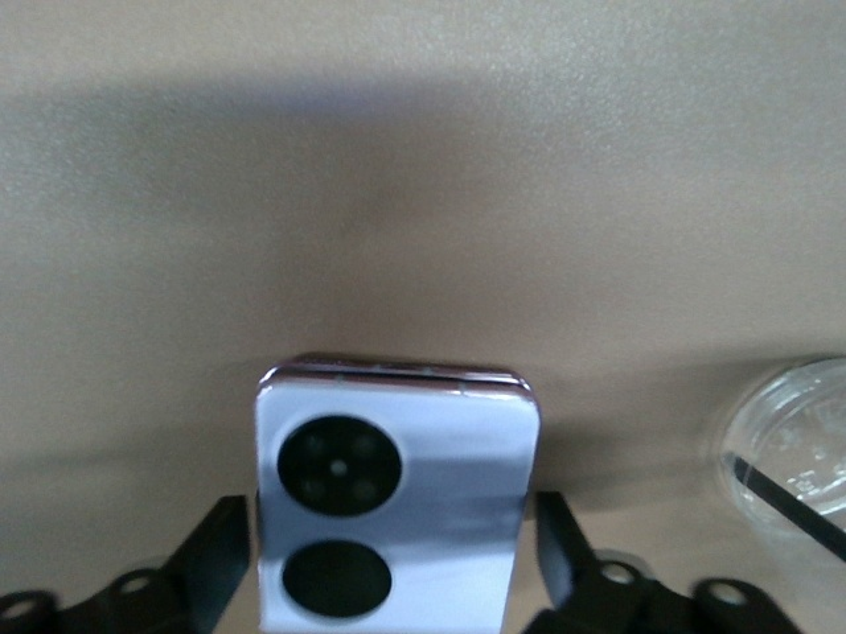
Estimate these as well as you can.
Prompt: Give the up/down error between the gripper's forward axis and the phone, measured in the wrist camera view. Use m.
Response: It's 0.028 m up.

